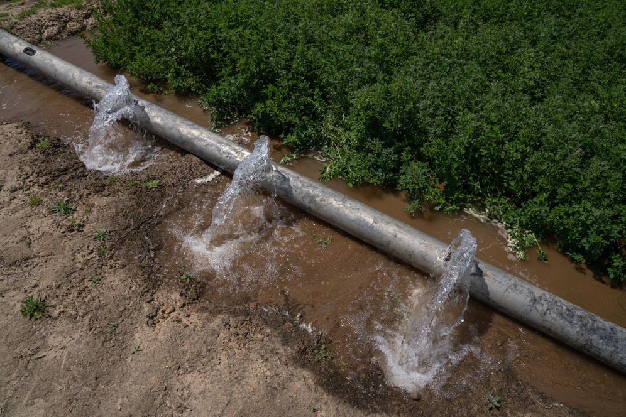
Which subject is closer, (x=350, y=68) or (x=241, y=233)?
(x=241, y=233)

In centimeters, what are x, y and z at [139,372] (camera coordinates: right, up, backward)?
(-166, -157, -379)

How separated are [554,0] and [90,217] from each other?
1014 cm

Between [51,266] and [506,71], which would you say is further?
[506,71]

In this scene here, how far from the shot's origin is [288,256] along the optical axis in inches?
200

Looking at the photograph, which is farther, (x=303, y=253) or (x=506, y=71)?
(x=506, y=71)

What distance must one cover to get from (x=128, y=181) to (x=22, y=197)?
52.9 inches

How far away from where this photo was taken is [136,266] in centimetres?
479

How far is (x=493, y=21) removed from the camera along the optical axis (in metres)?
8.26

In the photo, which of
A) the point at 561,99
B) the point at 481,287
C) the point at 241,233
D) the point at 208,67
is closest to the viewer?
the point at 481,287

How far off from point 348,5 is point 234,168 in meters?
5.00

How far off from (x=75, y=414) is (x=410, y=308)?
3.46 m

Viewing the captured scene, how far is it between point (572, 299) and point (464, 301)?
139cm

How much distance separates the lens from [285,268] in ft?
16.2

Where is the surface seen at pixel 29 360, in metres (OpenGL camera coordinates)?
(-2.73, -1.47, -3.82)

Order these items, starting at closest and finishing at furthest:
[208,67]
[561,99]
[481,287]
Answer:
[481,287]
[561,99]
[208,67]

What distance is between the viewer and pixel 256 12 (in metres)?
7.55

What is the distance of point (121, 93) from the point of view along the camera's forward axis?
255 inches

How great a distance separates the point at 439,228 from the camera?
5468mm

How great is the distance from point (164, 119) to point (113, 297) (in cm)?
308

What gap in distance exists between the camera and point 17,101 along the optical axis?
781 centimetres

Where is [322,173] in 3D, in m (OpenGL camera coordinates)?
(0.15, 0.54, -6.16)

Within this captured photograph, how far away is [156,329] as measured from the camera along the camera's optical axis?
417cm
